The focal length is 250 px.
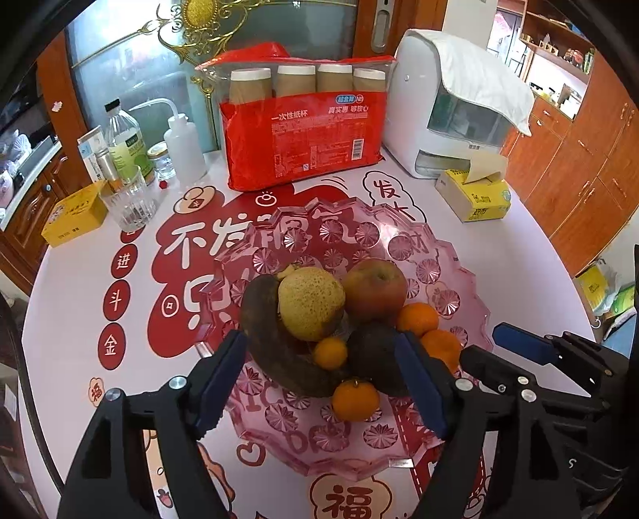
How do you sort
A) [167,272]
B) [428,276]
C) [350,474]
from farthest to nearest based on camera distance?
1. [167,272]
2. [428,276]
3. [350,474]

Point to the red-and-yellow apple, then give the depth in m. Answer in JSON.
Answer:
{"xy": [376, 290], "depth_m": 0.224}

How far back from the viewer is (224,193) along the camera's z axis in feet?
1.222

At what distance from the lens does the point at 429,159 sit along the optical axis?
382 millimetres

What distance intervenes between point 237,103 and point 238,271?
0.220 meters

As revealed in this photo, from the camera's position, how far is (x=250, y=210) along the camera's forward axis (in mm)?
352

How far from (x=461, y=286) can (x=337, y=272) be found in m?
0.143

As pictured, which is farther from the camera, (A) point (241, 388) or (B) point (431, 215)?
(B) point (431, 215)

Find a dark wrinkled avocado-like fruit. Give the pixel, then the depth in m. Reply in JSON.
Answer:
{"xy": [374, 351], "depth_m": 0.197}

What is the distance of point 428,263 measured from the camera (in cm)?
26.1

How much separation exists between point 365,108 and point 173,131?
1.038 feet

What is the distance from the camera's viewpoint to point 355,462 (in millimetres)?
137

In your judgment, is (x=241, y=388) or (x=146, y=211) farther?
(x=146, y=211)

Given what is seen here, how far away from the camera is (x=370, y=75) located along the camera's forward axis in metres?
0.296

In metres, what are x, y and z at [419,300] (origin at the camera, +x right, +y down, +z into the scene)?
(0.115, 0.033, 0.261)

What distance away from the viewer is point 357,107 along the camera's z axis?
0.322m

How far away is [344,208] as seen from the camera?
10.75 inches

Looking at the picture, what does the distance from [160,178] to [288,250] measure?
1.101 ft

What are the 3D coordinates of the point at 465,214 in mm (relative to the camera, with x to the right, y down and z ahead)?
(254, -97, 360)
